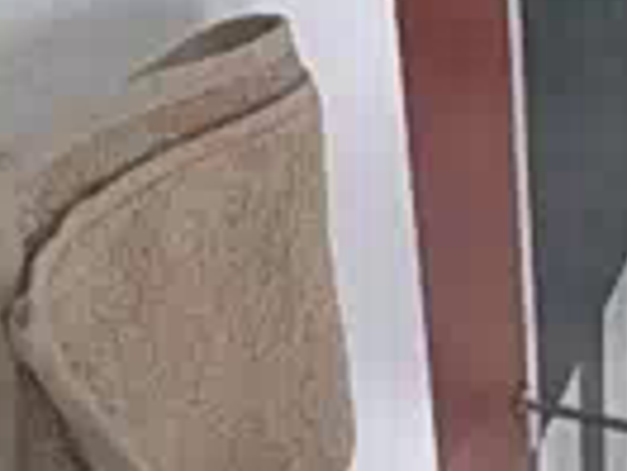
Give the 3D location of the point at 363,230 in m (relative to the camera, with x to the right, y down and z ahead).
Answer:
(0.024, -0.003, 0.505)

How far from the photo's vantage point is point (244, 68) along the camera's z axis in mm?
310

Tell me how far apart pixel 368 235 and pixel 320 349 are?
13.4 cm

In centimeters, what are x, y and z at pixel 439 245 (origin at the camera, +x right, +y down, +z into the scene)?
(33.7, 2.0, 279.8)

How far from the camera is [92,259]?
0.274 metres

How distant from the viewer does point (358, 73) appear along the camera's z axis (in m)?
0.480

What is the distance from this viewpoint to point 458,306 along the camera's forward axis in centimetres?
301.1

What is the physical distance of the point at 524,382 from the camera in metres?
3.661

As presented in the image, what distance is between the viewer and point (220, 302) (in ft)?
1.083

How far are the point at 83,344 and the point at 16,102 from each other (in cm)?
7.5

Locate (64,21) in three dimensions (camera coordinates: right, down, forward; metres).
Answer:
(-0.077, -0.066, 0.310)

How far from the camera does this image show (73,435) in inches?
10.69

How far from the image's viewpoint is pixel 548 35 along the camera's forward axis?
133.13 inches

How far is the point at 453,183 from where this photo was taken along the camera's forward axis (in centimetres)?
280.3
